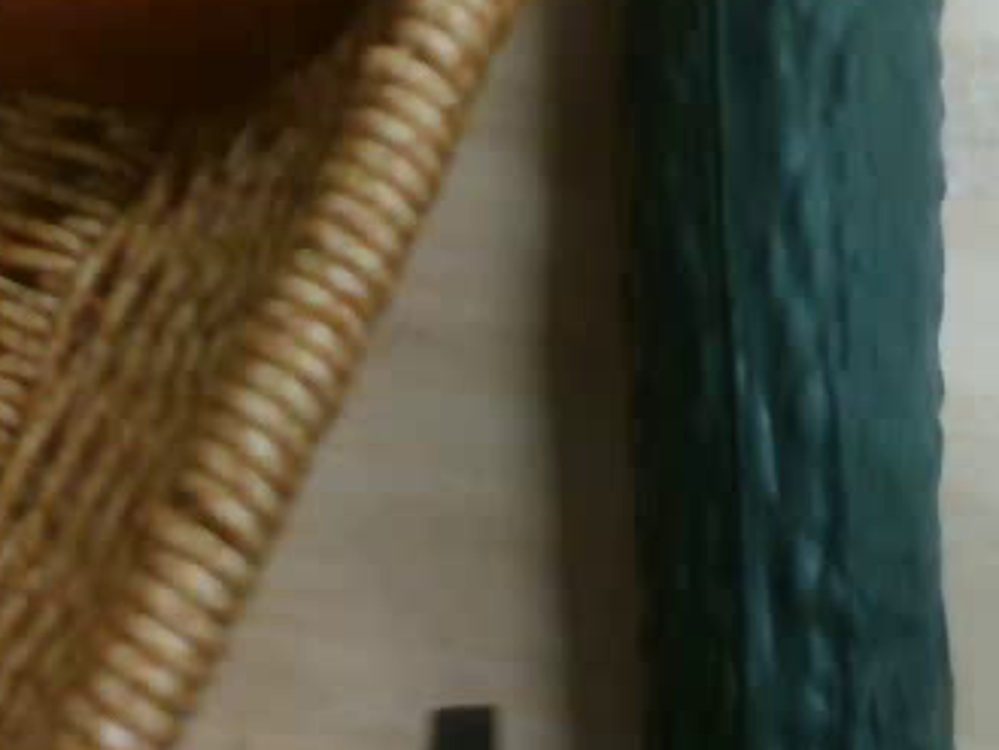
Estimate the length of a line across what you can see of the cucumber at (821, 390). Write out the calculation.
Actual span: about 3.5 cm
Edge pixels: (631, 395), (944, 387)
Span in the image = sqrt((944 - 631)^2 + (395 - 387)^2) = 313 px
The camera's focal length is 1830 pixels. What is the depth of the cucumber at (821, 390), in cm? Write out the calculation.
Depth = focal length * actual span / span in the image = 1830 * 3.5 / 313 = 20.5 cm
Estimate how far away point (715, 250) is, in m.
0.197
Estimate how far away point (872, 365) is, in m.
0.194
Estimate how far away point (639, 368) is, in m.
0.206
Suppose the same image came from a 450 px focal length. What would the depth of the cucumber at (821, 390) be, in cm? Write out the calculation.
Depth = focal length * actual span / span in the image = 450 * 3.5 / 313 = 5.0 cm
